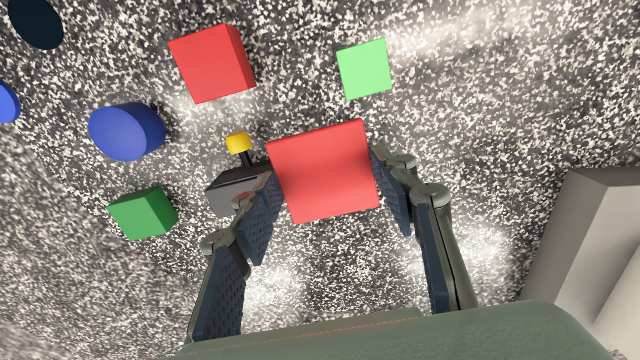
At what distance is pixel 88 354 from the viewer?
67.7cm

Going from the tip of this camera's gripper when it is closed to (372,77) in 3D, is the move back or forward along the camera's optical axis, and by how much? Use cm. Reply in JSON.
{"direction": "forward", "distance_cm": 20.0}

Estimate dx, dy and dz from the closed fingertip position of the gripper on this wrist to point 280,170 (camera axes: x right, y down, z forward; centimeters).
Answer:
(-3.2, -1.0, 1.4)

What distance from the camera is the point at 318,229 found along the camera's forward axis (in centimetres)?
49.4

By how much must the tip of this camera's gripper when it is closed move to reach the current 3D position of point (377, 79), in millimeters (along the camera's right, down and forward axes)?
(81, -150, 201)

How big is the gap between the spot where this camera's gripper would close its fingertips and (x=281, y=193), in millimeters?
39

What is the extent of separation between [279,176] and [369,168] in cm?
6.6

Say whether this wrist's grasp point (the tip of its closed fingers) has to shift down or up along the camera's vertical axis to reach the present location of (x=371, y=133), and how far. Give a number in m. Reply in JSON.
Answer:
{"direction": "up", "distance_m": 0.079}

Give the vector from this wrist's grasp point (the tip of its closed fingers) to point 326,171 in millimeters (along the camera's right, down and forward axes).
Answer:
(2, -9, 14)

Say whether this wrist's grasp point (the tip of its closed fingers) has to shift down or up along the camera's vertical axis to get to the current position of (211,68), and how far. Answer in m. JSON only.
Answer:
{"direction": "up", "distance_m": 0.149}

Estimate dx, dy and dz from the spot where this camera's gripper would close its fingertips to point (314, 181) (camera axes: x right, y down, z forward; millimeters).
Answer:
(-7, -2, 18)

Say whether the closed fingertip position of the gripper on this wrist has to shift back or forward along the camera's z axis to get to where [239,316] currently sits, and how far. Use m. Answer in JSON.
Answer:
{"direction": "back", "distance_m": 0.068}

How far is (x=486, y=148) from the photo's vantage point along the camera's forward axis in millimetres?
420

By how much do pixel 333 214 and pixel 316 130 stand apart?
2.65 inches

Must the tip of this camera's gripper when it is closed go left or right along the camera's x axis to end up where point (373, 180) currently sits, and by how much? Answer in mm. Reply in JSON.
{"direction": "right", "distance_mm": 36}

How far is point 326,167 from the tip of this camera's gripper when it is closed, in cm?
1.8

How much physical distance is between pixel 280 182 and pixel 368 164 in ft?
0.22

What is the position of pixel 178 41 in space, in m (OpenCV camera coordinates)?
(-0.178, -0.174, 0.319)

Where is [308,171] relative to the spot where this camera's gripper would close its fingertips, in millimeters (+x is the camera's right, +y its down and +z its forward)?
(-11, -10, 14)

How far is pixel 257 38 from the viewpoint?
360mm
